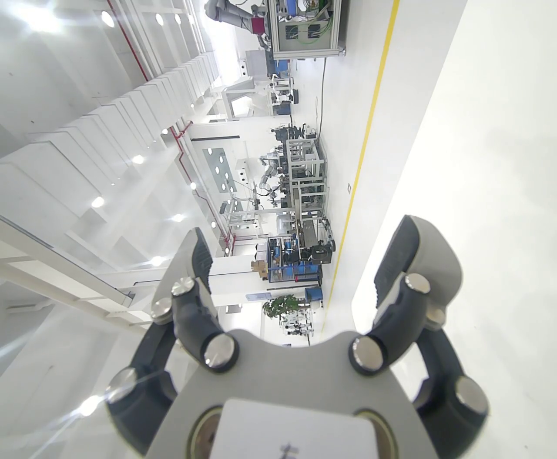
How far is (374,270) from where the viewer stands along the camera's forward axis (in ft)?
1.875

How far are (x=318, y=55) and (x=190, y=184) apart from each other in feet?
16.932

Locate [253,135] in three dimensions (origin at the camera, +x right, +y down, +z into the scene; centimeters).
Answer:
(-126.7, -239.7, 586.2)

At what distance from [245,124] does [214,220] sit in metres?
3.440

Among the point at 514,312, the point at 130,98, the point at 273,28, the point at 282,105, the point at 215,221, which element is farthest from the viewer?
the point at 215,221

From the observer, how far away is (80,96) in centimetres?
310.0

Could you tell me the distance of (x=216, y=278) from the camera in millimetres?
5553

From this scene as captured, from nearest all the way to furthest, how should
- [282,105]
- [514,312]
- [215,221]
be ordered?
[514,312] → [282,105] → [215,221]

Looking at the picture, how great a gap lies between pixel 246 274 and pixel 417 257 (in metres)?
5.917

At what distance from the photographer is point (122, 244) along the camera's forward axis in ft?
15.573

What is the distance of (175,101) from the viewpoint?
161.69 inches

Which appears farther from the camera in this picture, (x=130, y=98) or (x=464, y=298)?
(x=130, y=98)

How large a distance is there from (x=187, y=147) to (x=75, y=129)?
10.433 ft

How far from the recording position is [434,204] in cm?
30.6

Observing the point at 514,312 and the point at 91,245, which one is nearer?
the point at 514,312

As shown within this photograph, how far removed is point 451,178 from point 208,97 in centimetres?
741.6

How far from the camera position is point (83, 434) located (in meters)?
3.668

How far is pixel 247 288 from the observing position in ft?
17.550

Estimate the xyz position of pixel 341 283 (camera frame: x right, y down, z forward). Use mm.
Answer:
(861, 1274, 3579)

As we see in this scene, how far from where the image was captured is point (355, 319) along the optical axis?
0.777 meters

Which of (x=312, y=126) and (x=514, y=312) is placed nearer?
(x=514, y=312)

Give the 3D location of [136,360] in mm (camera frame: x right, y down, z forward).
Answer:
(-55, 51, 68)

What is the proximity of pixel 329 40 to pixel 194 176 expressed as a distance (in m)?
5.169
